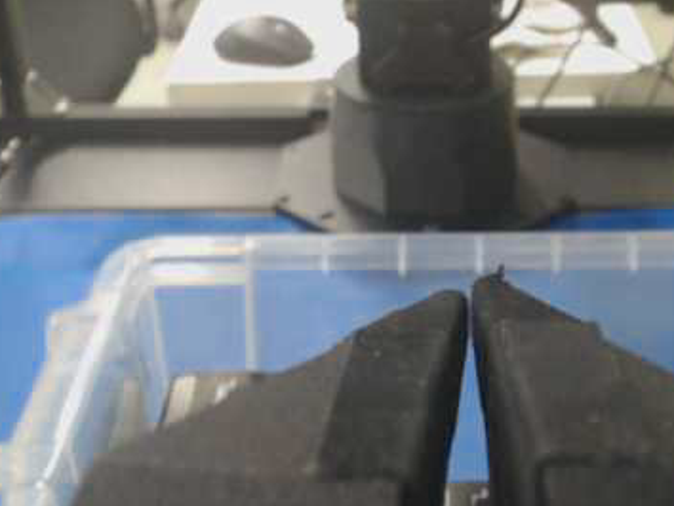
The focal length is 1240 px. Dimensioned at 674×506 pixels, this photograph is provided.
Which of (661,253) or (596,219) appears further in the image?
(596,219)

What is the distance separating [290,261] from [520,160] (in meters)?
0.42

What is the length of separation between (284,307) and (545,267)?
0.10 m

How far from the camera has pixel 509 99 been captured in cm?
79.6

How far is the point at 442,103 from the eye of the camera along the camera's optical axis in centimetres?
77.6

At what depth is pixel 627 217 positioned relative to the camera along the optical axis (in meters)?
0.81

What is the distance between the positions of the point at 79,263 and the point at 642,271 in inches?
16.95

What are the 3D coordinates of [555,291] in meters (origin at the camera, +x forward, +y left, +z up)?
(0.472, -0.084, -0.015)

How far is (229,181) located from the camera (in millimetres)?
901

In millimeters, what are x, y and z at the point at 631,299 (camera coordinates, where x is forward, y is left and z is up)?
(470, -113, -18)

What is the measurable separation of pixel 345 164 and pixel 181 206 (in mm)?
122

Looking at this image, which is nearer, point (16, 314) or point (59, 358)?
point (59, 358)

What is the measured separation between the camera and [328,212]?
82.6 centimetres

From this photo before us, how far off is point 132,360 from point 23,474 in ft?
0.35

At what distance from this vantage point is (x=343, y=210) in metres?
0.83

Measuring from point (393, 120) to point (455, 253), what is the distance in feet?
1.06

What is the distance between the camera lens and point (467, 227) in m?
0.80

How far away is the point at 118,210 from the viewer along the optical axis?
2.837ft

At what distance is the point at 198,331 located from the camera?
0.49 metres

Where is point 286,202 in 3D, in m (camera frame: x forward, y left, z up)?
(0.841, 0.034, 0.034)
